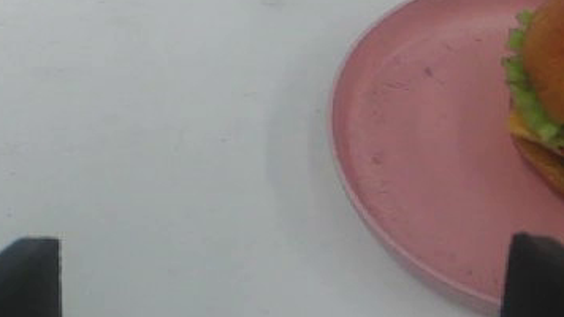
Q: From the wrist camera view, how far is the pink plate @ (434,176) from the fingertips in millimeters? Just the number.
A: 297
